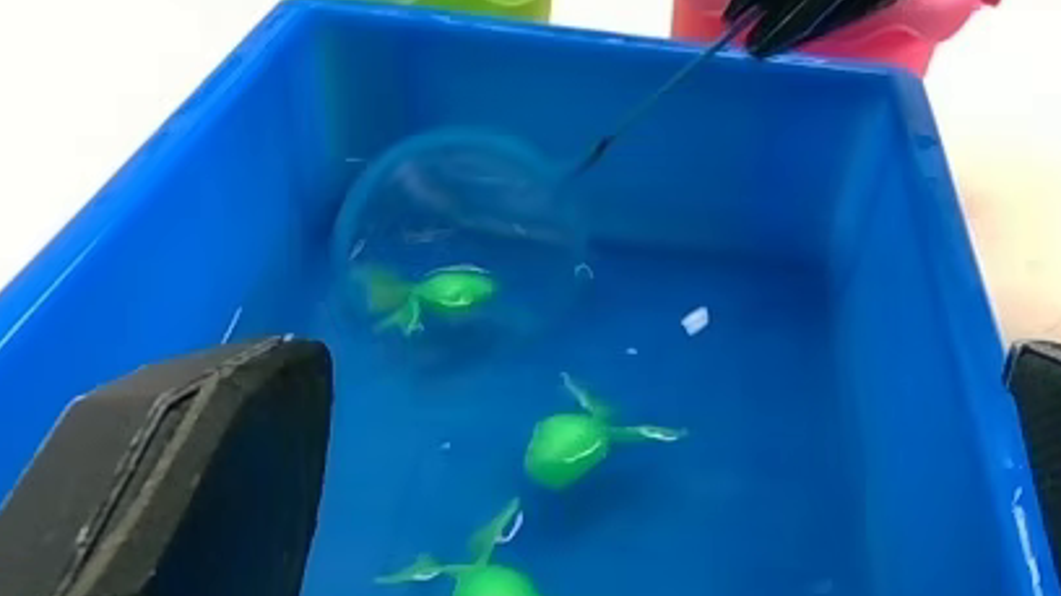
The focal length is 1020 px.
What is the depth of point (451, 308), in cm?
30.0
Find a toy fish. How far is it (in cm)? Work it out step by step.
Location: (451, 290)
Edges: (371, 302), (491, 298)
Apparent span = sqrt((491 - 371)**2 + (302 - 298)**2) = 120 px
Physical span ~ 3.6 cm
Depth = focal length * physical span / apparent span = 1020 * 3.6 / 120 = 30.6 cm
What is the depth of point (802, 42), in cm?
29.3
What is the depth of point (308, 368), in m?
0.089
